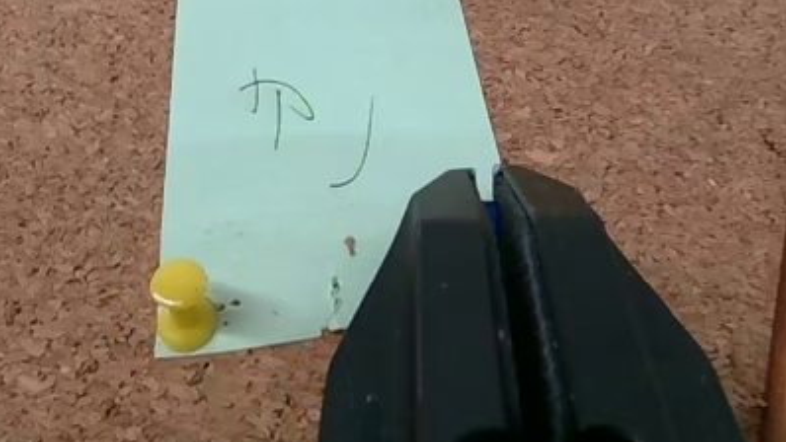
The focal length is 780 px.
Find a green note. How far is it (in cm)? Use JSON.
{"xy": [328, 135], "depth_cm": 12.3}
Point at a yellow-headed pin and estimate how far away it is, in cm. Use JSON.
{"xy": [182, 291], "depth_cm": 9.4}
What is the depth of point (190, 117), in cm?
12.5
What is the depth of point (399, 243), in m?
0.09
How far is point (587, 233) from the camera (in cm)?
8.0
